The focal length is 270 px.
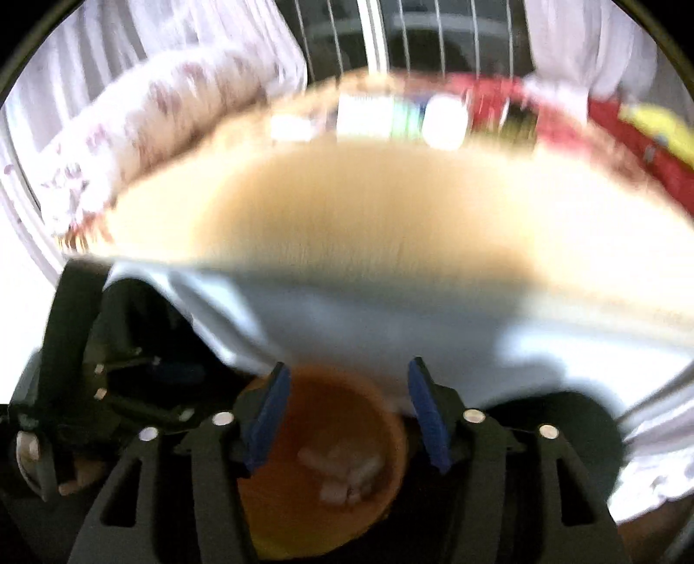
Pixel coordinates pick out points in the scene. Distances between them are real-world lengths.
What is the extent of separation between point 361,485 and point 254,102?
98.9 centimetres

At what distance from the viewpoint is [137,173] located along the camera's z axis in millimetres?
300

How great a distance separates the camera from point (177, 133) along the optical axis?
368 millimetres

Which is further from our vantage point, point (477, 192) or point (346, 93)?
point (346, 93)

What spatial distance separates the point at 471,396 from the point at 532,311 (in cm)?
23.6

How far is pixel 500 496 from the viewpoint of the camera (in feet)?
0.133

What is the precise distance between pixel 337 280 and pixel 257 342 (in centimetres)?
28.5

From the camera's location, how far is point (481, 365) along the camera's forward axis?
0.822ft

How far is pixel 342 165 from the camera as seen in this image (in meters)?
0.167

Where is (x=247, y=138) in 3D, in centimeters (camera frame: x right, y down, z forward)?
(-17.2, -27.1, 36.3)

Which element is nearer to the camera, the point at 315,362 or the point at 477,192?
the point at 477,192

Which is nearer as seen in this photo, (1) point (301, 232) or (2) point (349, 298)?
(1) point (301, 232)

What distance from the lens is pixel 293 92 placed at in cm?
58.8

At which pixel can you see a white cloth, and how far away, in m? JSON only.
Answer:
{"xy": [369, 321], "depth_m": 0.244}

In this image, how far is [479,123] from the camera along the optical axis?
0.267 m

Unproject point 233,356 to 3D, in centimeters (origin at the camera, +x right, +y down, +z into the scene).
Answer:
(-25.9, 12.5, 54.5)

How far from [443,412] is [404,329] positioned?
160 mm

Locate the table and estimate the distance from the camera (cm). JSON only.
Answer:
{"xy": [347, 217], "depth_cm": 15.0}

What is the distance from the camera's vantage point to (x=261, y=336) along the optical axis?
15.06 inches
